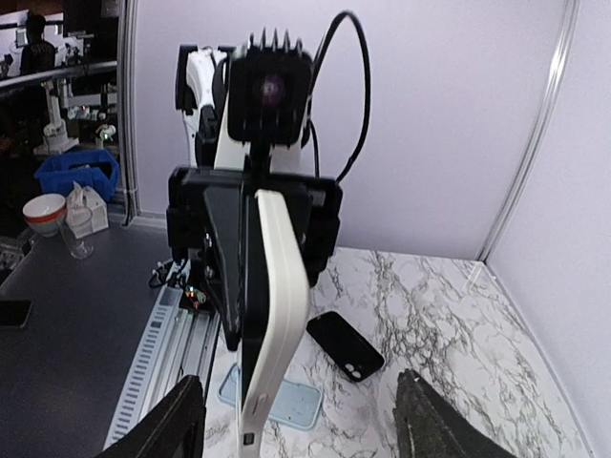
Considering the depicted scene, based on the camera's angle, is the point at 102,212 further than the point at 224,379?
Yes

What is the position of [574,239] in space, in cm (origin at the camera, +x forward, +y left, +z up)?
(57.3, -63.9, -2.8)

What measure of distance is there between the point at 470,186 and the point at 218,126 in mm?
751

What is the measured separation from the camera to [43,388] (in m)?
0.363

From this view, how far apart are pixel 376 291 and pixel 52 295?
69.1cm

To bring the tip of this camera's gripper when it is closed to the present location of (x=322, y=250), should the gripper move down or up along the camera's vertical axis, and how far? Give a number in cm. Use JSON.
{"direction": "up", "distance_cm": 3.7}

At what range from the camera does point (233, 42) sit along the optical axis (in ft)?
2.011

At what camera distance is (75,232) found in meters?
0.657

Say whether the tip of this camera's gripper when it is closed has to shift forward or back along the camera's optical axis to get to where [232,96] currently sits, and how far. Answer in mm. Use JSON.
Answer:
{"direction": "forward", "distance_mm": 44}

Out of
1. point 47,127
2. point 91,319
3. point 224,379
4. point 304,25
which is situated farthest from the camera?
point 47,127

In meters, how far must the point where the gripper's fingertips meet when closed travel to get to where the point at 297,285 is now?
0.034

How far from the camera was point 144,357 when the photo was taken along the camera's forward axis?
470 mm

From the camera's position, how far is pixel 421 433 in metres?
0.074

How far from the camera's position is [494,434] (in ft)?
1.356

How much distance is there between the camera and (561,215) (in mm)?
622

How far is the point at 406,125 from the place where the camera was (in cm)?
72.4

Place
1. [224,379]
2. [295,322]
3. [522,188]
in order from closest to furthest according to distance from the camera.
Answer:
1. [295,322]
2. [224,379]
3. [522,188]

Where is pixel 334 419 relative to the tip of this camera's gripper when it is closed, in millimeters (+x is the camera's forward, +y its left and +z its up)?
(341, -55, -237)

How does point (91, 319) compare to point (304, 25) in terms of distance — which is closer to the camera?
point (91, 319)

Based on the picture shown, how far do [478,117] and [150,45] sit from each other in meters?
0.798

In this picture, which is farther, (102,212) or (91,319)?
(102,212)

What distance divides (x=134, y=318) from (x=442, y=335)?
0.603 metres

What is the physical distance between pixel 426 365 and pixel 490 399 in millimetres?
146

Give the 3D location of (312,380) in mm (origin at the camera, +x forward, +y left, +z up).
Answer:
(493, -24, -248)

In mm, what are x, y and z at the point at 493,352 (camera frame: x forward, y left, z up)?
(577, -413, -266)

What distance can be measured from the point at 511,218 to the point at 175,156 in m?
0.927

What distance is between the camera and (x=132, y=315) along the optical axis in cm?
53.5
